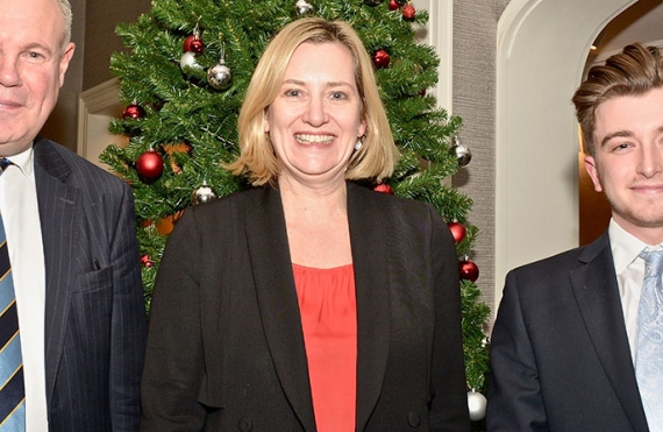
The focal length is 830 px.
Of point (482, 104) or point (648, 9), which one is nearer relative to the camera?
point (482, 104)

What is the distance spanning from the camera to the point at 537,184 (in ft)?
11.1

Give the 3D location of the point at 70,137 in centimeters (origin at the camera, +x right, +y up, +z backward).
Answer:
(-197, 59, -622)

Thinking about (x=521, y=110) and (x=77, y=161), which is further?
(x=521, y=110)

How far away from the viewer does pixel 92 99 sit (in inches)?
233

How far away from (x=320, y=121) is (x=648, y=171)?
67 cm

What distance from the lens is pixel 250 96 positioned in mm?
1833

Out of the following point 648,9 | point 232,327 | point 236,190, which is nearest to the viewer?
point 232,327

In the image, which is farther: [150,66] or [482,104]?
[482,104]

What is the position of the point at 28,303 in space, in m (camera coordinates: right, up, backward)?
(-0.61, -0.17, -1.66)

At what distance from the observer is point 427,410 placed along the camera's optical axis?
5.71 ft

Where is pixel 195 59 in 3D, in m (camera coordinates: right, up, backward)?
(-0.38, 0.43, -2.29)

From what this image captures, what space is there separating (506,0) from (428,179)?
4.34ft

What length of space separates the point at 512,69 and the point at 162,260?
6.70ft

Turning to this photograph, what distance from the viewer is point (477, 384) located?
2.38m

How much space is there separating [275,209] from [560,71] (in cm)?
205

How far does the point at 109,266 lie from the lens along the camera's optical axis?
1810 mm

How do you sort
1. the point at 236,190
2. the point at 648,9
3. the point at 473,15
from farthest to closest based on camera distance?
the point at 648,9 → the point at 473,15 → the point at 236,190

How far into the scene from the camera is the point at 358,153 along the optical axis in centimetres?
199

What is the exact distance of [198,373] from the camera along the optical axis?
164 centimetres

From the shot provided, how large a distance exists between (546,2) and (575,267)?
5.45ft

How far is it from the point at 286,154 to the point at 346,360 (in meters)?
0.45

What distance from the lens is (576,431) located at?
1.72m
